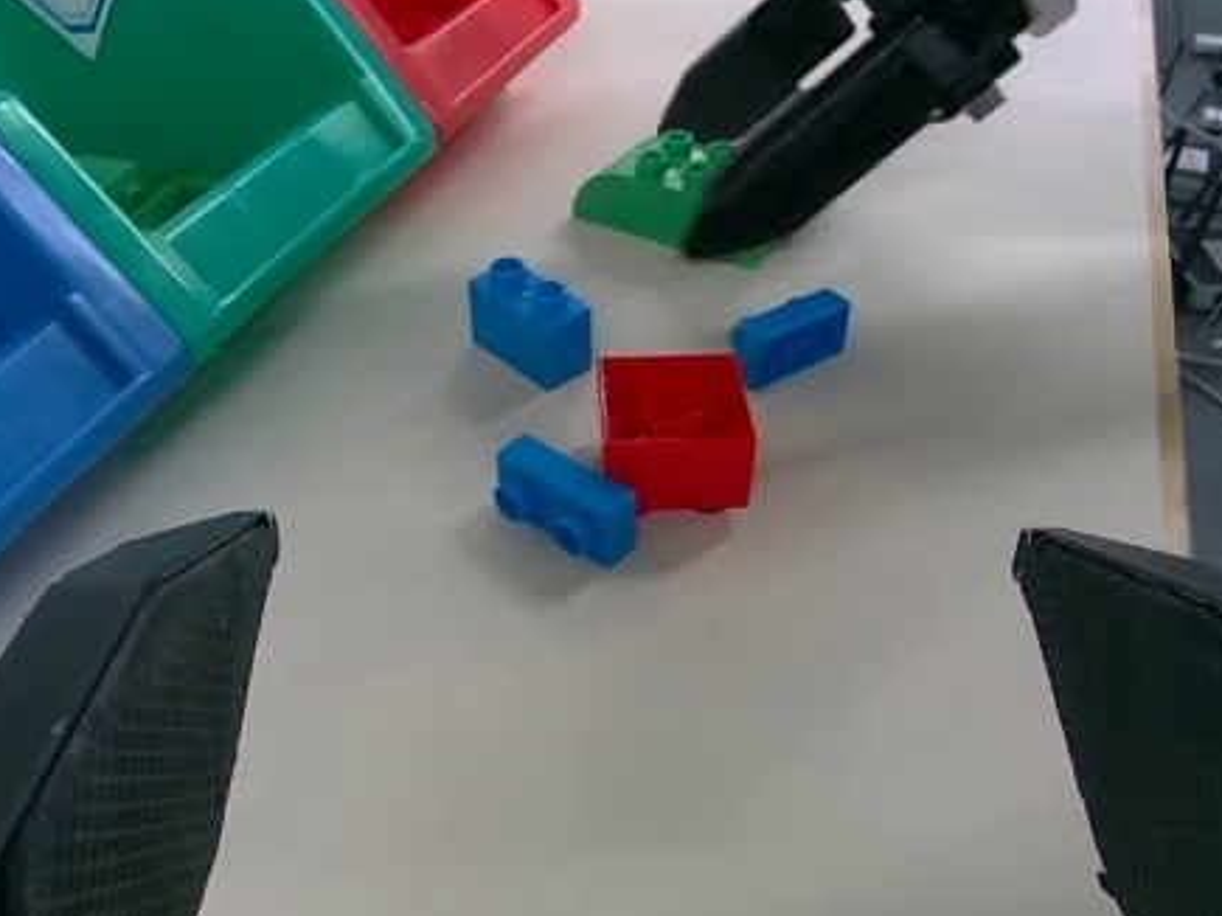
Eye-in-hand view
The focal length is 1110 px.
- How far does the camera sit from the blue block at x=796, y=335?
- 27.1 centimeters
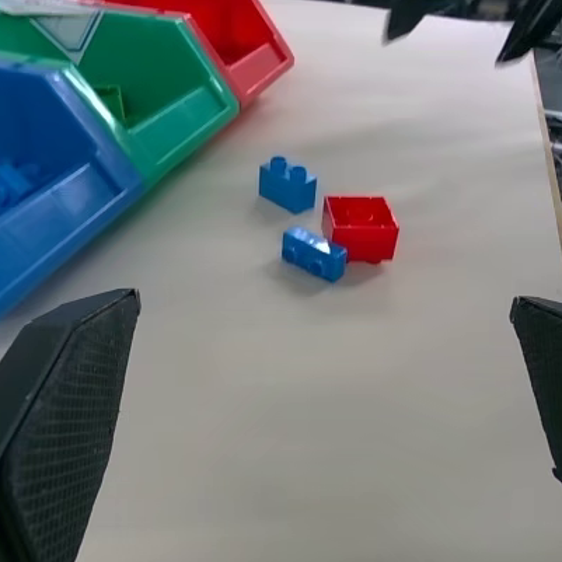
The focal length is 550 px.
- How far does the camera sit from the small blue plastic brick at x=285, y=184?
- 30.8 centimeters
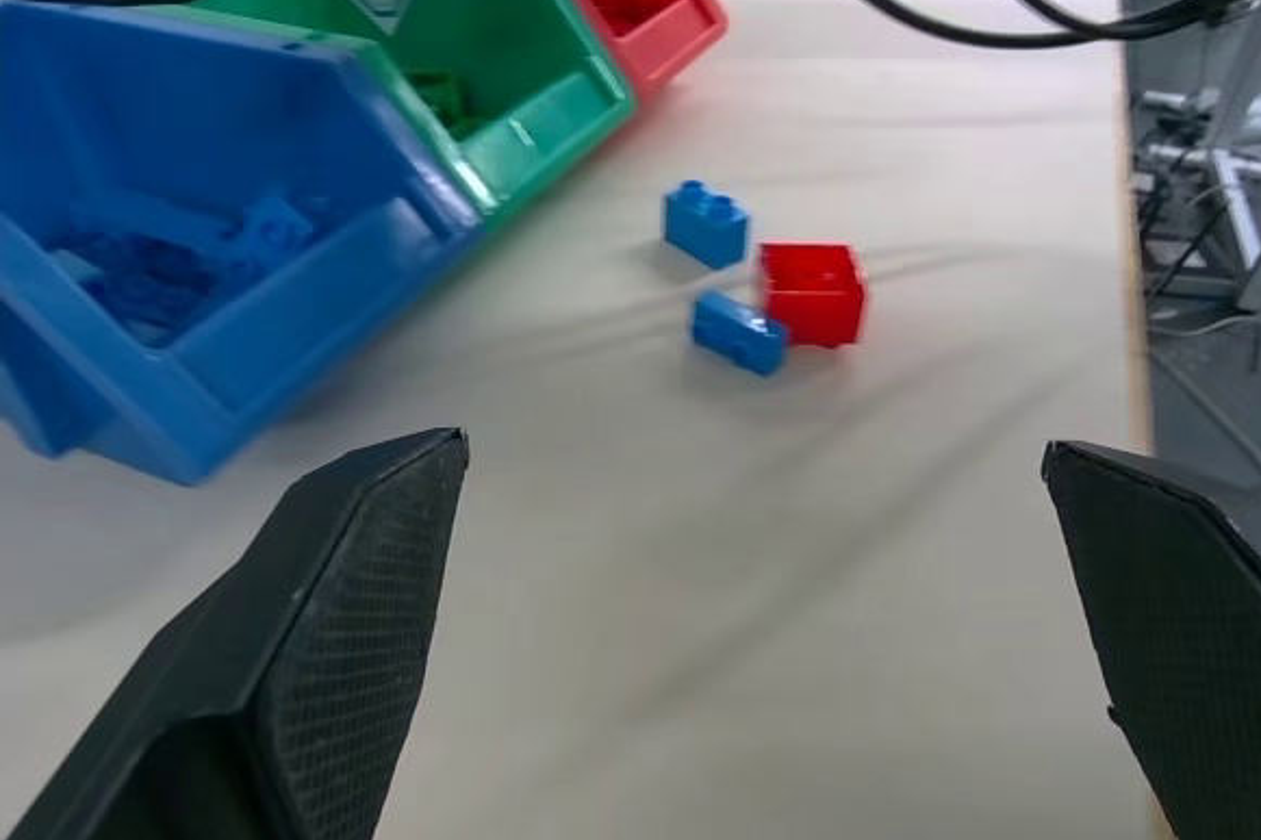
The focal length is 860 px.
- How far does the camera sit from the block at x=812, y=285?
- 27.9 centimeters
